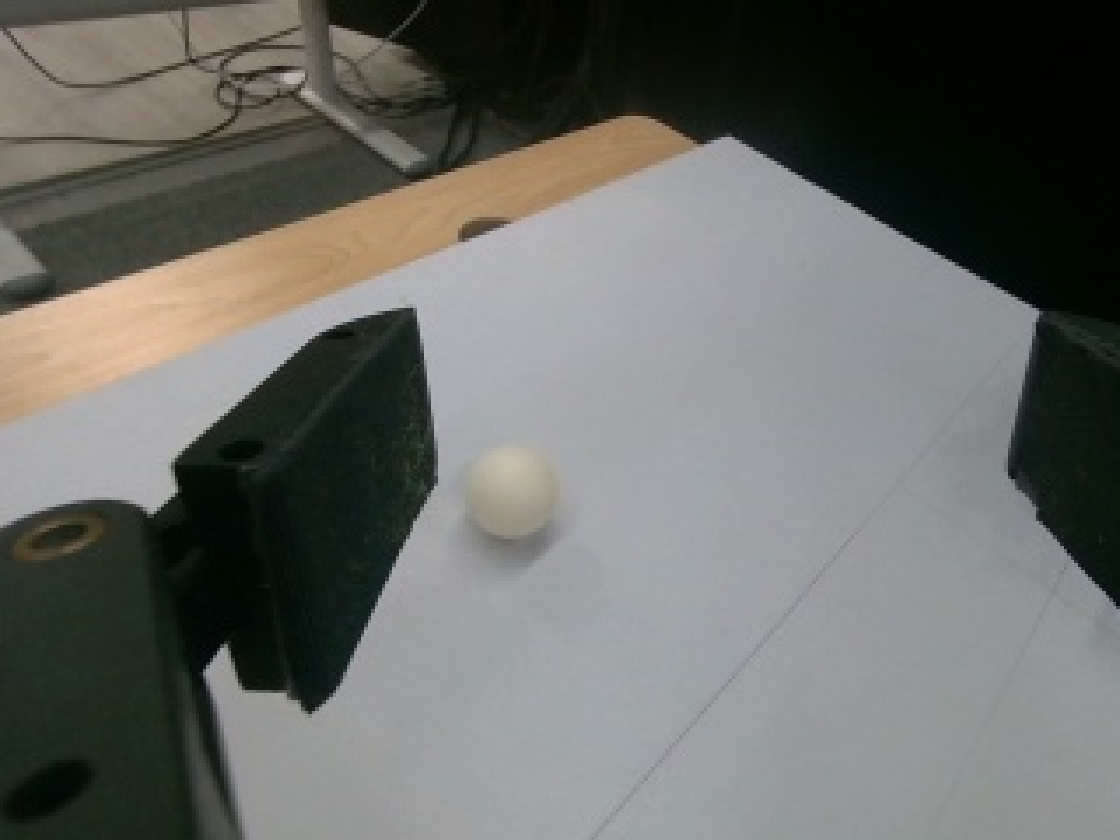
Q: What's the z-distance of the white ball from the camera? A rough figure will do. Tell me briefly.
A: That's 32 centimetres.
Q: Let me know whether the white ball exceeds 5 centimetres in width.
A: no
